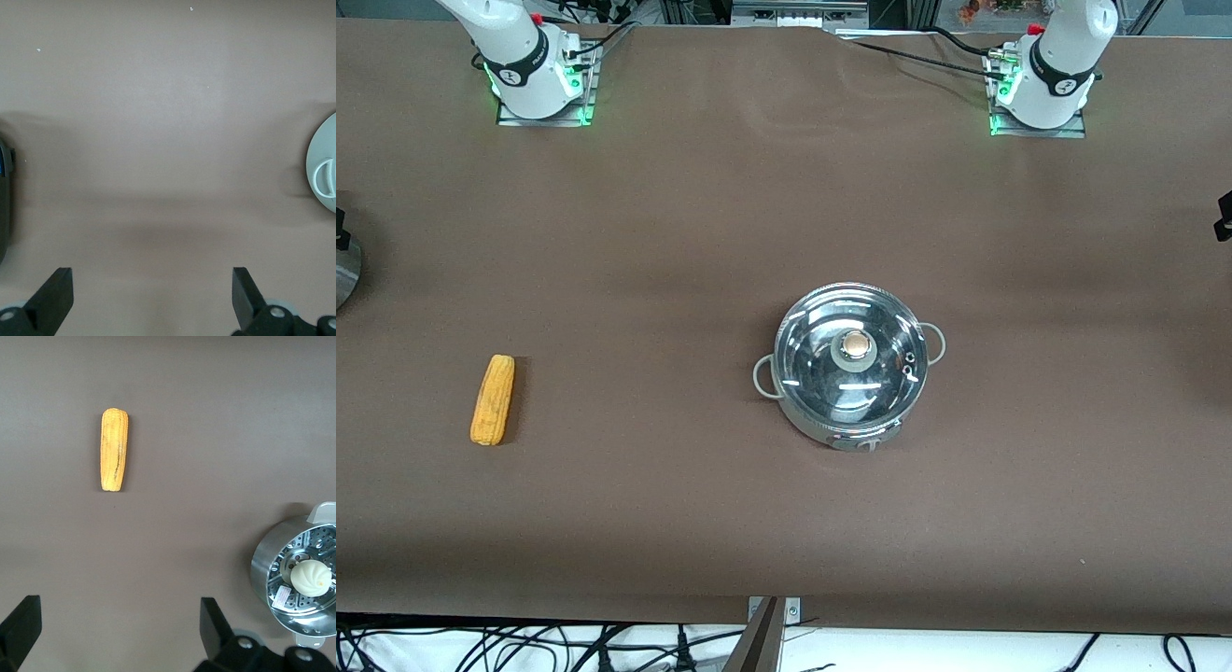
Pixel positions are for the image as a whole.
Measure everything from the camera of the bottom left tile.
How much reach is still needed along the approach axis to get level with the corn at (113, 450) in meters?
Answer:
0.357
The gripper should point straight at the corn at (113, 450). How far must it move in each in-plane direction in meters?
Answer:
0.037 to the left, 0.121 up
